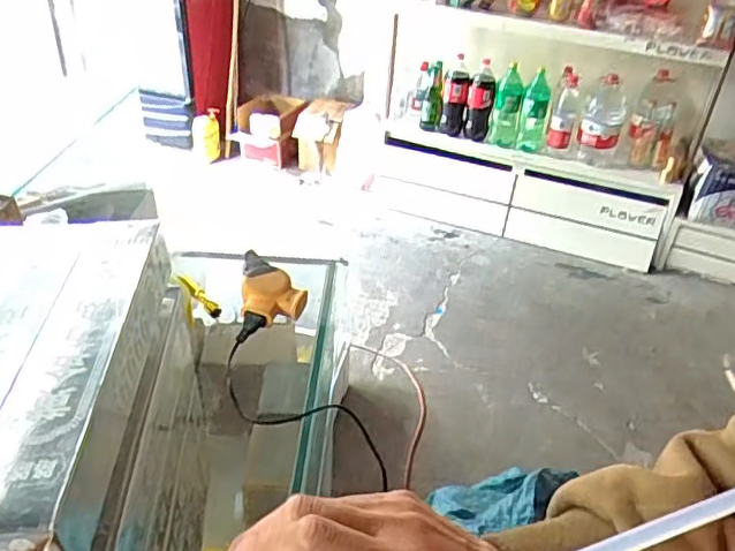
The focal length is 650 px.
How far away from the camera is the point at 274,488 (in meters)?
0.693

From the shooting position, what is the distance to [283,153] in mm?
2625

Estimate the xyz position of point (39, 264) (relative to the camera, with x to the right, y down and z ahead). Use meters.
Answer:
(-0.196, -0.007, 0.389)

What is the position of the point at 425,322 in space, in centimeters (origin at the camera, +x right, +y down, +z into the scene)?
(18.3, 14.7, 205.2)

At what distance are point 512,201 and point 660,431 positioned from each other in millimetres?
1054

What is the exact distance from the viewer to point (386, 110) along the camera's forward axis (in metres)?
2.625

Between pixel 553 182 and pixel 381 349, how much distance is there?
1.040m

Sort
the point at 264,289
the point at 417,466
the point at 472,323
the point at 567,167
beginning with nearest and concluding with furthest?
the point at 264,289
the point at 417,466
the point at 472,323
the point at 567,167

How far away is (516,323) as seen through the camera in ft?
7.053

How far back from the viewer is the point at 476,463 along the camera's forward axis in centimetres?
170.9

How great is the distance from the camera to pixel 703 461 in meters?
0.353

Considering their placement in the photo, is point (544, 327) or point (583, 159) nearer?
point (544, 327)

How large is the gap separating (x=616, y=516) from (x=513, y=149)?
2417 millimetres

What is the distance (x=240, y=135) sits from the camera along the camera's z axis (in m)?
2.624

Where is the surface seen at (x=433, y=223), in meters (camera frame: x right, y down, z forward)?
(0.252, -0.200, 2.485)

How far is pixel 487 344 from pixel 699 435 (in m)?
1.658

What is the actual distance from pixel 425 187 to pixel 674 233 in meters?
0.997

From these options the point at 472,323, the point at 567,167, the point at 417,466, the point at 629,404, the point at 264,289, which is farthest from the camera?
the point at 567,167

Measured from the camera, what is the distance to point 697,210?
2.552 meters

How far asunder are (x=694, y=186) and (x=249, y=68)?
6.077 feet

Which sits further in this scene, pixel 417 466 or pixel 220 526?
pixel 417 466

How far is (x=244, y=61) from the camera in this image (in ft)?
8.819

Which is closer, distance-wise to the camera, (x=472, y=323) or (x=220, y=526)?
(x=220, y=526)
